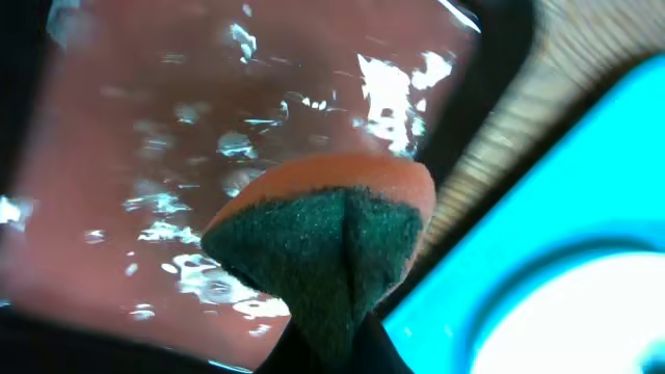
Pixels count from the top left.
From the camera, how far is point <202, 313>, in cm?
~20.8 cm
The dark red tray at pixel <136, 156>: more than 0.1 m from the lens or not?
yes
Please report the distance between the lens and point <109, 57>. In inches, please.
~5.8 in
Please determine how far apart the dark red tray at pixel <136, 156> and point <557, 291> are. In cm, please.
~28.6 cm
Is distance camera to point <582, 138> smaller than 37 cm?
yes
